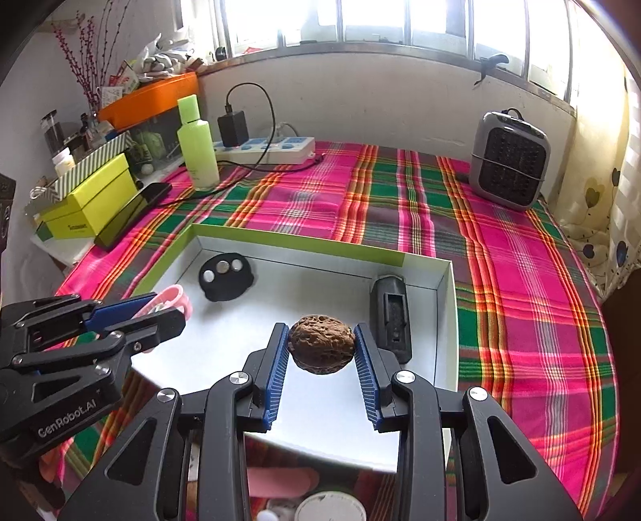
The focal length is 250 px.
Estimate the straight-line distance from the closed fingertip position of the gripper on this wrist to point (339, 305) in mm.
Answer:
63

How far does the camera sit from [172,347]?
0.551 feet

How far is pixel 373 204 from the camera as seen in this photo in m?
0.282

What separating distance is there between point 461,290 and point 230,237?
8.42 inches

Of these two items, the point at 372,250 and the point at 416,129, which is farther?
the point at 416,129

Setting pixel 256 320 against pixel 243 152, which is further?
pixel 243 152

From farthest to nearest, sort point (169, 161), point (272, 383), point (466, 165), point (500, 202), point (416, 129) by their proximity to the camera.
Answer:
point (169, 161) > point (416, 129) > point (466, 165) > point (500, 202) > point (272, 383)

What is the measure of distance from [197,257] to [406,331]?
0.690ft

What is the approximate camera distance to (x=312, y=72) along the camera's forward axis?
1.353ft

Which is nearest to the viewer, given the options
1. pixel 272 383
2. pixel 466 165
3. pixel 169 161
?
pixel 272 383

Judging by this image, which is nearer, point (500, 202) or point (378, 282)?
point (378, 282)

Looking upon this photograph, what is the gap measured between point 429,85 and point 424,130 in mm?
108

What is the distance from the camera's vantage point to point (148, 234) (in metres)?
0.280

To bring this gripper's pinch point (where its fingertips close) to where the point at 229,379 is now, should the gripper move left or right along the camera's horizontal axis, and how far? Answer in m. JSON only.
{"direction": "left", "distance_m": 0.032}

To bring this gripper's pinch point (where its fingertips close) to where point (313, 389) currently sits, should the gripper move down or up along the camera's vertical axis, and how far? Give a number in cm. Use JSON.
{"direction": "down", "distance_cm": 4.1}

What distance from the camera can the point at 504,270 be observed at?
20.0 cm

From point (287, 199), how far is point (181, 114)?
207 millimetres

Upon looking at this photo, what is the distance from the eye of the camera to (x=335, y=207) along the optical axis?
0.274 meters

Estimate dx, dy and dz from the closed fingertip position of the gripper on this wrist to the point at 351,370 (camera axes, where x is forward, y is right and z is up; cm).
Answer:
(2.5, 2.1, -3.1)

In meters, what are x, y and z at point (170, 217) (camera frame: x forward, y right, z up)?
(0.300, -0.209, 0.073)

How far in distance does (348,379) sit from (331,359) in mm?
57

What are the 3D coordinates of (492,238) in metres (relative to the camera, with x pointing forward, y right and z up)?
(0.234, 0.203, 0.036)

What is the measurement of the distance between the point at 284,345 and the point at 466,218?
269 mm

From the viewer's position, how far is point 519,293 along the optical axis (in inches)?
7.12

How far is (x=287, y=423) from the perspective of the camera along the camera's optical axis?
13.1 centimetres

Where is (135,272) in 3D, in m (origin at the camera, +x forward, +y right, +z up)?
(0.233, -0.216, -0.004)

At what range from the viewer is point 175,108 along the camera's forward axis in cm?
41.6
